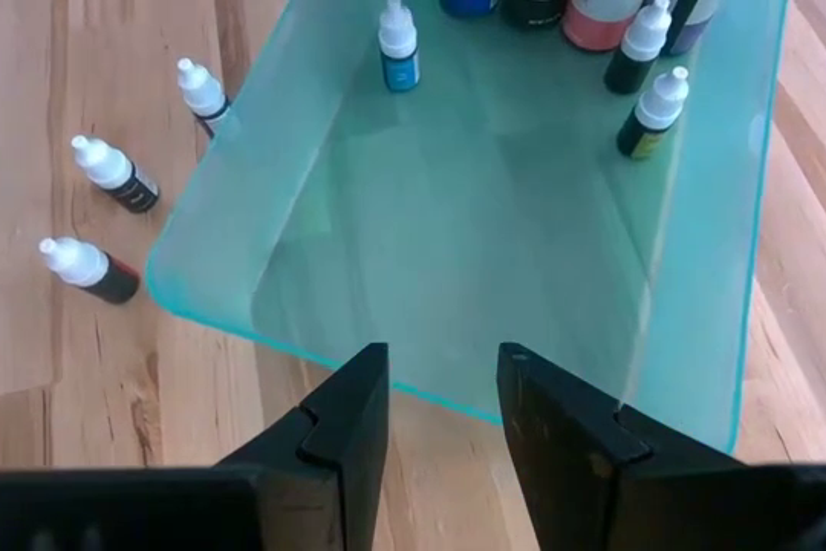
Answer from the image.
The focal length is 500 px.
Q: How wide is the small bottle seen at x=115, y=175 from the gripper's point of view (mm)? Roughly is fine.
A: 17mm
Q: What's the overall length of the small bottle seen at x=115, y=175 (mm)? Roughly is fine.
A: 47mm
